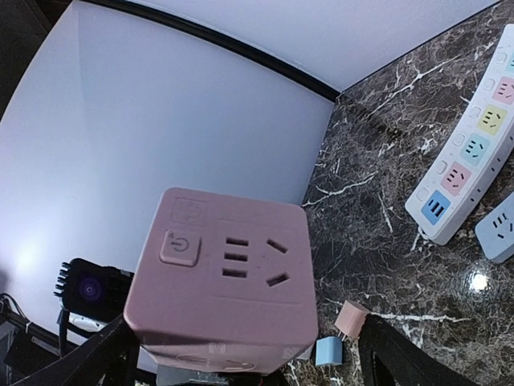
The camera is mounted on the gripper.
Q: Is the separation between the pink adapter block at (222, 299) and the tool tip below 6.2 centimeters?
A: Yes
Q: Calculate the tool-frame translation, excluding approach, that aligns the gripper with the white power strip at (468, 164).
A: Right by 24.5 centimeters and up by 1.3 centimeters
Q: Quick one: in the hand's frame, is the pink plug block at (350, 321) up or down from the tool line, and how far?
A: Down by 21.7 centimeters
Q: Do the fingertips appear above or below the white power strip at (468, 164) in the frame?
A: Below
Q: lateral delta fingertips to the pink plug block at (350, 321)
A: Right by 13.9 centimeters
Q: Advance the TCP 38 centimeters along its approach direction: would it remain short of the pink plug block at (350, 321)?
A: No
